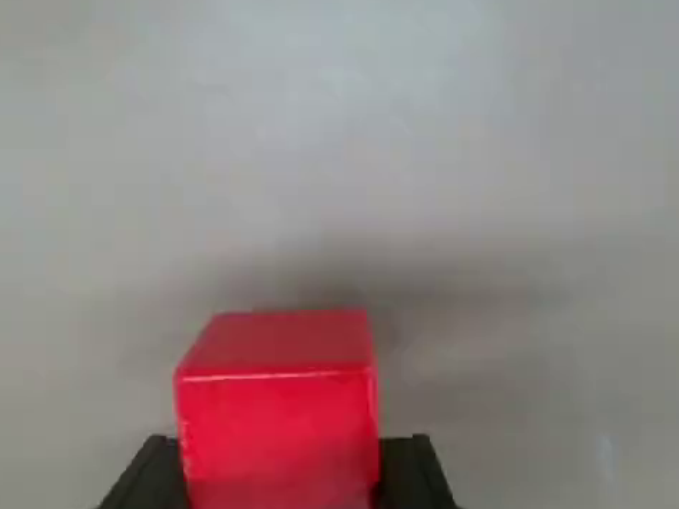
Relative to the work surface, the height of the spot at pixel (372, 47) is 0.000 m.
